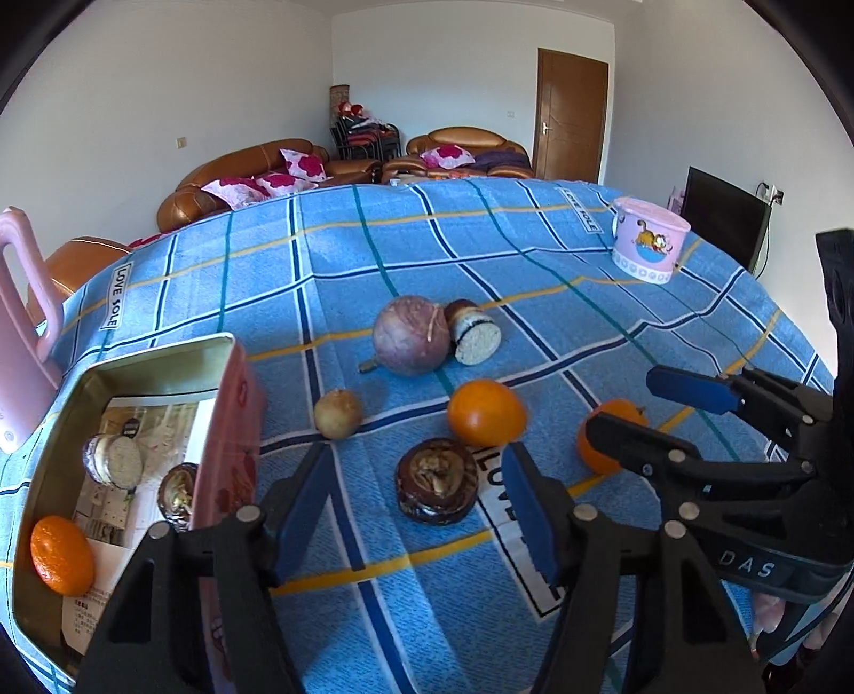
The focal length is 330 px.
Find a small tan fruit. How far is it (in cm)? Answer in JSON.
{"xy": [336, 412], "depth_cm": 15.8}
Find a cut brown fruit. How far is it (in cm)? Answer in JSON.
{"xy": [471, 338], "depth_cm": 19.4}
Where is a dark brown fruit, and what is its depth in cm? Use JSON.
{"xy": [437, 487], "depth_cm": 12.6}
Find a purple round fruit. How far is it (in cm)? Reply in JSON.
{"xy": [411, 335], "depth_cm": 17.2}
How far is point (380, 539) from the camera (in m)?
0.126
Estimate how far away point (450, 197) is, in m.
0.366
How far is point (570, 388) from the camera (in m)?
0.189
